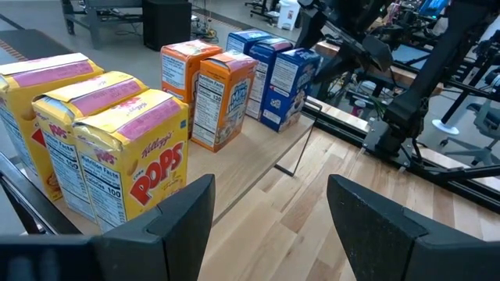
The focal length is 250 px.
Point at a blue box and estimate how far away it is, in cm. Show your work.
Pixel: (298, 62)
Edge pixels: (277, 130), (301, 48)
Apparent size = sqrt((301 - 277)**2 + (130 - 48)**2) = 85 px
Physical size ~ 13.1 cm
Depth = focal length * physical size / apparent size = 250 * 13.1 / 85 = 38.5 cm
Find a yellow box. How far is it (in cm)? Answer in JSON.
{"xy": [133, 136], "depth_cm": 16.5}
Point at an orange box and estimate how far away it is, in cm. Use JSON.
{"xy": [228, 69], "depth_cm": 28.3}
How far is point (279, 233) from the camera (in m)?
0.44
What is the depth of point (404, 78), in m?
1.47
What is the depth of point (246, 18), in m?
5.48
